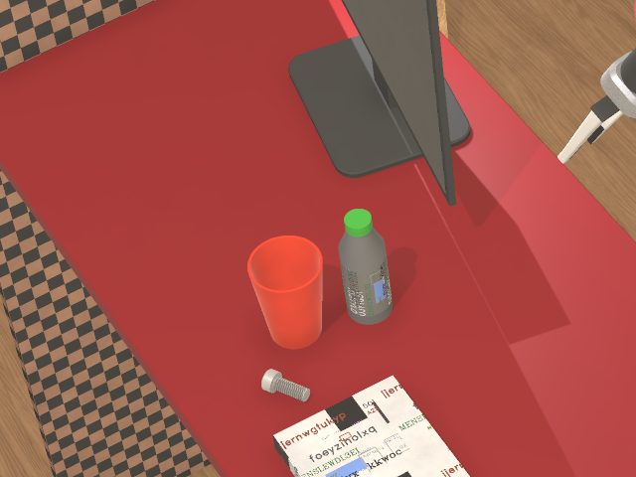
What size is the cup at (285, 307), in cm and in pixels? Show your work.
True size ≈ 12.8 cm
Opposite edges: (285, 236), (285, 347)
Size in the image = 347 − 236 = 111 px
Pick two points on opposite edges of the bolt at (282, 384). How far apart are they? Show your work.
True size ≈ 5.6 cm
Opposite edges: (262, 377), (308, 395)
Size in the image = √((308 − 262)² + (395 − 377)²) = 49 px
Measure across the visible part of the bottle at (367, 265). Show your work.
True size ≈ 5.0 cm
Opposite edges: (341, 269), (386, 263)
Size in the image = √((386 − 341)² + (269 − 263)²) = 45 px
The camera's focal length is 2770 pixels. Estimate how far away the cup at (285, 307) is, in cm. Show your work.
Distance from the camera = focal length × true size ÷ size in the image = 2770 × 12.8 ÷ 111 = 319.4 cm
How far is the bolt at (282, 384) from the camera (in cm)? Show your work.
Distance from the camera = focal length × true size ÷ size in the image = 2770 × 5.6 ÷ 49 = 316.6 cm
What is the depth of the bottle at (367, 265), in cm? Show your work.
Distance from the camera = focal length × true size ÷ size in the image = 2770 × 5.0 ÷ 45 = 307.8 cm
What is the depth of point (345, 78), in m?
3.357
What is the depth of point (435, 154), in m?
3.081
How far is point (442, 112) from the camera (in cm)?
298.9
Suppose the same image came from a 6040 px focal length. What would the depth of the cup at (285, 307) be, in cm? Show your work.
Distance from the camera = focal length × true size ÷ size in the image = 6040 × 12.8 ÷ 111 = 696.5 cm
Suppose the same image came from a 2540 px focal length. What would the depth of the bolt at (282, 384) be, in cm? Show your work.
Distance from the camera = focal length × true size ÷ size in the image = 2540 × 5.6 ÷ 49 = 290.3 cm
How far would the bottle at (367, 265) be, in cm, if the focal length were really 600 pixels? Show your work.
Distance from the camera = focal length × true size ÷ size in the image = 600 × 5.0 ÷ 45 = 66.7 cm
